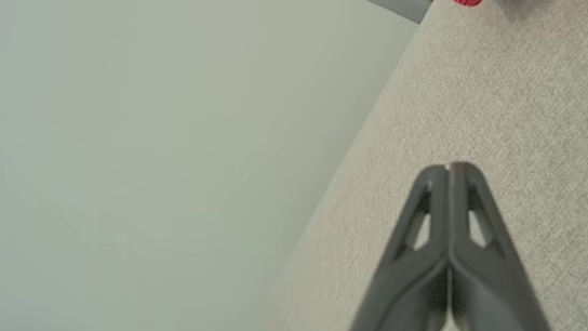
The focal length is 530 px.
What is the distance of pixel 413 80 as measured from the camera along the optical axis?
0.40 metres

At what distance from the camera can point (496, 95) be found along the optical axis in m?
0.28

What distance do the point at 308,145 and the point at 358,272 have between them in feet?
1.74

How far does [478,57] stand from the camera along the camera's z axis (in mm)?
310

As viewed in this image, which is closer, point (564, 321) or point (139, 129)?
point (564, 321)

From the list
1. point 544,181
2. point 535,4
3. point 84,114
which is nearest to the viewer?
point 544,181

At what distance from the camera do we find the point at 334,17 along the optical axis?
2.522ft

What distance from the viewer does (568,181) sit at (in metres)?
0.21

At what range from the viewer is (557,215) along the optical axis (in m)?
0.21

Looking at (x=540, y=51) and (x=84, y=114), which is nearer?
(x=540, y=51)

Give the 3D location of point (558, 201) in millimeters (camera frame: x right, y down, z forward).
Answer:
(111, 16, 211)

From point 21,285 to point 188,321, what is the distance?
29.3 centimetres

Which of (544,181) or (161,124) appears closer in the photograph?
(544,181)

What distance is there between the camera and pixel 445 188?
94 millimetres

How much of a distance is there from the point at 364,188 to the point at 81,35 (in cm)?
52.9

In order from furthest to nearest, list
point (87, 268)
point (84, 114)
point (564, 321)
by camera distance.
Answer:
point (87, 268)
point (84, 114)
point (564, 321)

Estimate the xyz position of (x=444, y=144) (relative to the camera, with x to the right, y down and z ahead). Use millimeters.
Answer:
(91, -12, 316)

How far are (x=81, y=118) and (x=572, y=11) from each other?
29.91 inches

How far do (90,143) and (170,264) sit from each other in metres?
0.29

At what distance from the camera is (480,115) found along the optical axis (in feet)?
0.94

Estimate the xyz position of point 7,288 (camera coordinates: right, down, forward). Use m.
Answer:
(-0.484, 0.211, 1.087)

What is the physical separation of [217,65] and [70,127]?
0.753ft

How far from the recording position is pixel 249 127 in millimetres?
884
